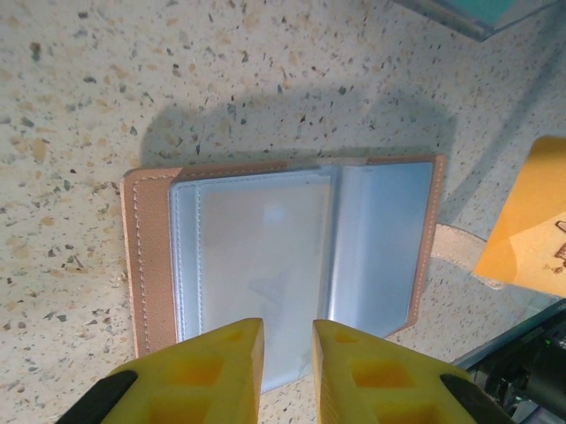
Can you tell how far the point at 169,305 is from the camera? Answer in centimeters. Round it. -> ~12 centimeters
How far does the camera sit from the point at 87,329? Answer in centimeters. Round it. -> ~11 centimeters
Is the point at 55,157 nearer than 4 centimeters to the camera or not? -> No
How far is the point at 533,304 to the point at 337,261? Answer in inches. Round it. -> ~12 inches
